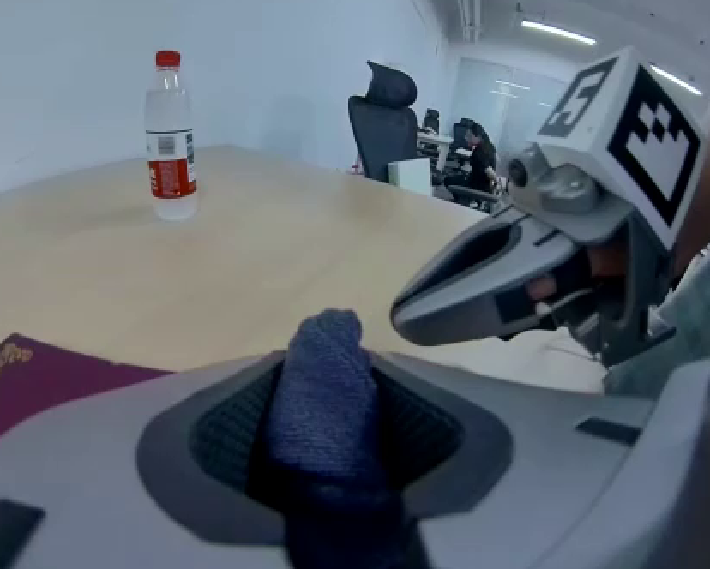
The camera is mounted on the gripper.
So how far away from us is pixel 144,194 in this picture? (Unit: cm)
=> 36.1 cm
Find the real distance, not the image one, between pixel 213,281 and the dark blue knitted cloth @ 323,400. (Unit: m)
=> 0.208 m
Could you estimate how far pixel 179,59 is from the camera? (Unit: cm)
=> 19.6 cm
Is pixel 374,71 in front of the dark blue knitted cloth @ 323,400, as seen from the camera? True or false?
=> false
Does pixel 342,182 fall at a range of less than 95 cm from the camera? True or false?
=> true
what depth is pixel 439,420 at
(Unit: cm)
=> 6.9 cm
